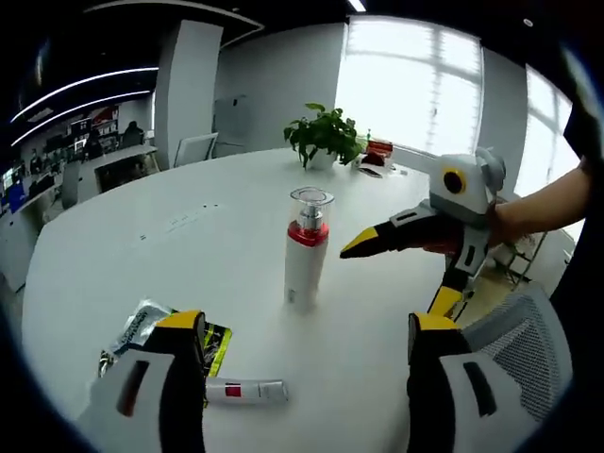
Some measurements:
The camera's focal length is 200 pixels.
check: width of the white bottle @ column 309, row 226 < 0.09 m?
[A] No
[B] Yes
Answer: B
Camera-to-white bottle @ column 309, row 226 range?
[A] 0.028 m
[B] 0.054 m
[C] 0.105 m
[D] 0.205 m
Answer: D
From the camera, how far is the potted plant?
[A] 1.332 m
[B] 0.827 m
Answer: B
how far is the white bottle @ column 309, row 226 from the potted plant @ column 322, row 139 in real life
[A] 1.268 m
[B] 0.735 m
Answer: B
